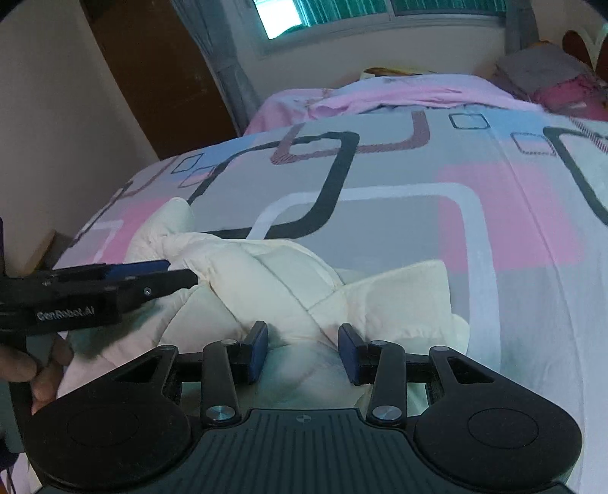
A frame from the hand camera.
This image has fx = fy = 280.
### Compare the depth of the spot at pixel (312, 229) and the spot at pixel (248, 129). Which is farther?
spot at pixel (248, 129)

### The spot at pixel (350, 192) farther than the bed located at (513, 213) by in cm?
8

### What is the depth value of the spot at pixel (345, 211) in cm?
25

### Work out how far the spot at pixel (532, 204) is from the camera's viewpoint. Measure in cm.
19

